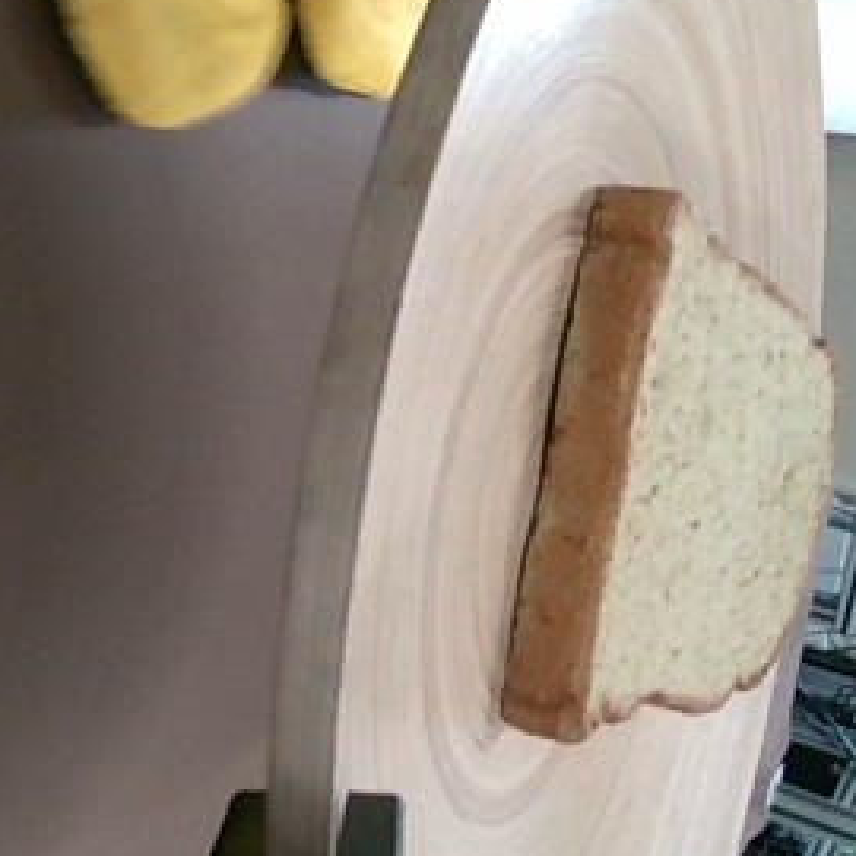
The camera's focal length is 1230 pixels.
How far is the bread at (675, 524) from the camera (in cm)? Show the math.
True size: about 9.8 cm
Edge pixels: (643, 709), (724, 250)
Size in the image = sqrt((724 - 643)^2 + (709 - 250)^2) = 466 px
Depth = focal length * true size / size in the image = 1230 * 9.8 / 466 = 25.9 cm
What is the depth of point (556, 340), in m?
0.236
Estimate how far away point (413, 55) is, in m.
0.149
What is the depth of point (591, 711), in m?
0.238
